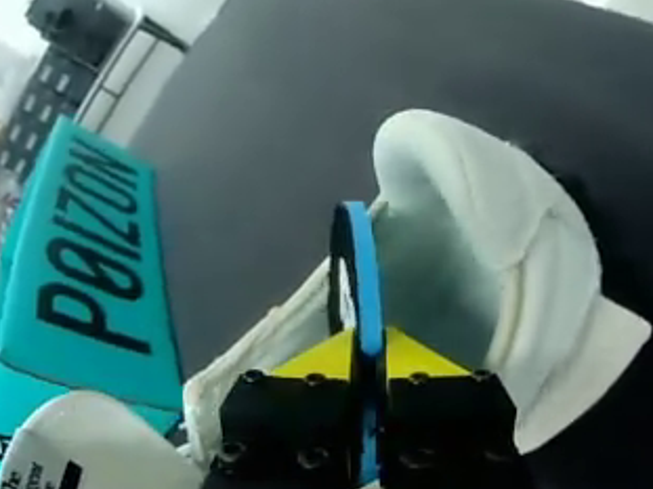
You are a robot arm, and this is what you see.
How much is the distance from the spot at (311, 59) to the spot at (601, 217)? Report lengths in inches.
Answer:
Roughly 12.2 in.
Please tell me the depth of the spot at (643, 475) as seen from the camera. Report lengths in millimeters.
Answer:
The spot at (643, 475) sits about 119 mm away.
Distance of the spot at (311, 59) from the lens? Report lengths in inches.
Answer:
Maybe 15.4 in.
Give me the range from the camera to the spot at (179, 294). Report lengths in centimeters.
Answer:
40.6 cm or so.
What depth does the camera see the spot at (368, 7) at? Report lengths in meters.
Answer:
About 0.359 m.
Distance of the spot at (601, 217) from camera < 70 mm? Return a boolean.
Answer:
false
